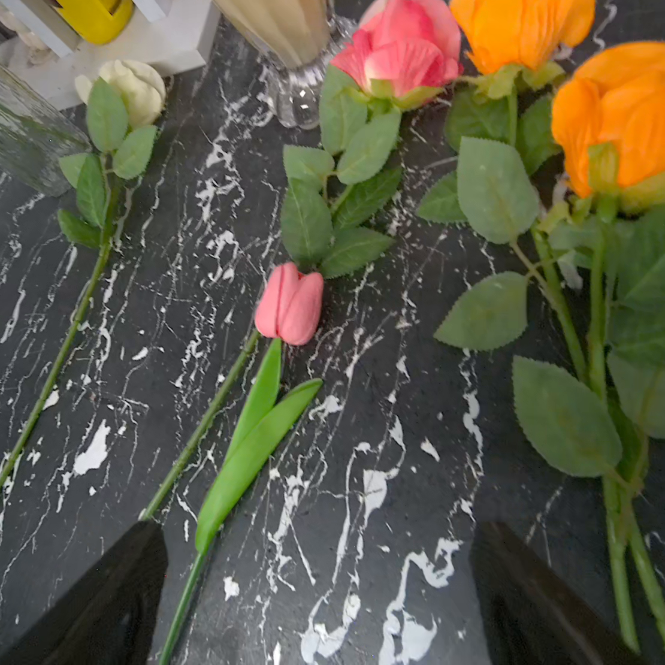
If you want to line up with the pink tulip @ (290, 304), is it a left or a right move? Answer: left
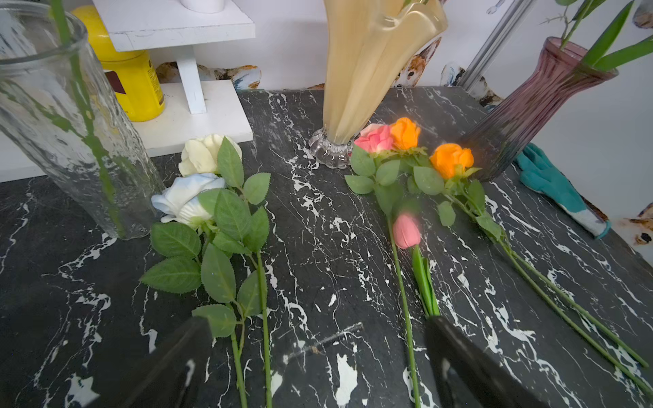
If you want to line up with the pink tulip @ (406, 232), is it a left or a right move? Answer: right
